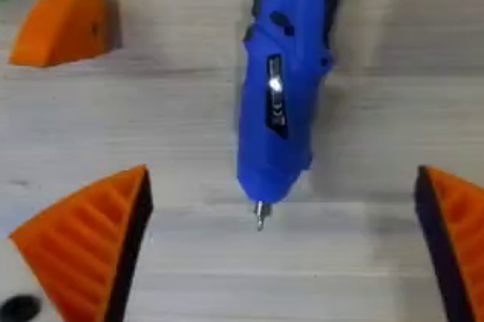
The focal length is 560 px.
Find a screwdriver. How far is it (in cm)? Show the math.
Location: (284, 48)
Opposite edges: (245, 55), (331, 62)
Size in the image = √((331 - 245)² + (62 - 55)²) = 86 px
Real size ≈ 5.2 cm
Depth = focal length · real size / size in the image = 560 · 5.2 / 86 = 33.9 cm
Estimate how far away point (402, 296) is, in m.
0.414
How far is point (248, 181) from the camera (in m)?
0.359
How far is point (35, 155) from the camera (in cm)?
40.3
